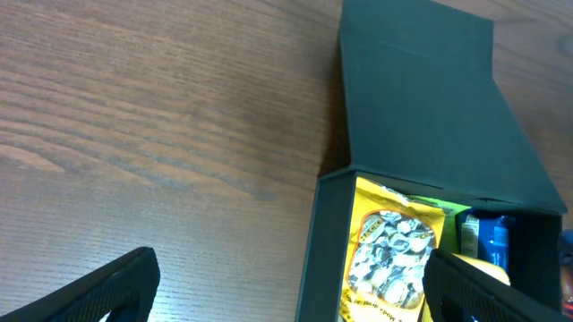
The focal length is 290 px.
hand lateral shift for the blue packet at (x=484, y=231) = 18.6 cm right.
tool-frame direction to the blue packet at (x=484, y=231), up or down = Down.
